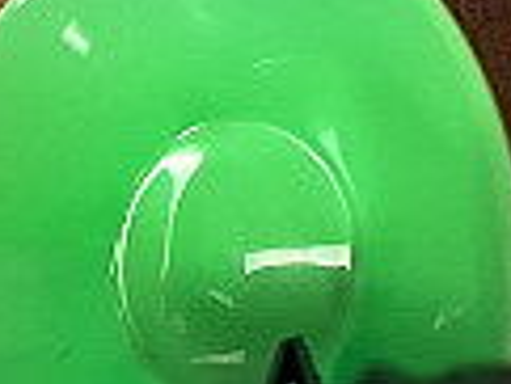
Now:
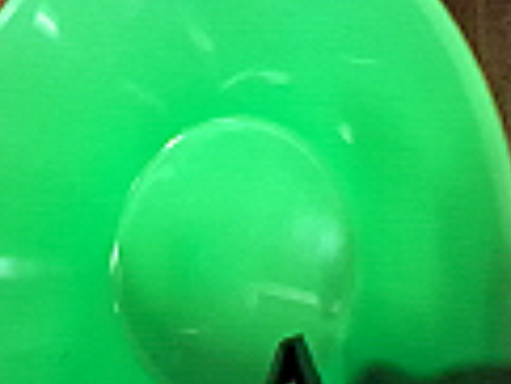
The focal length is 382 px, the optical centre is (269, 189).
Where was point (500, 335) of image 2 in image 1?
on the gripper
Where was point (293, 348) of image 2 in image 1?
on the gripper
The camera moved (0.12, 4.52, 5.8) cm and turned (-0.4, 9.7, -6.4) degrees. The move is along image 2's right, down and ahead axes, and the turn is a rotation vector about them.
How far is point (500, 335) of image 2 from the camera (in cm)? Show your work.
In image 1: it moves with the camera, so can't triangulate
Depth ~ 8.2 cm
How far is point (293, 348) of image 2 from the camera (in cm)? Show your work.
In image 1: it moves with the camera, so can't triangulate
Depth ~ 10.8 cm
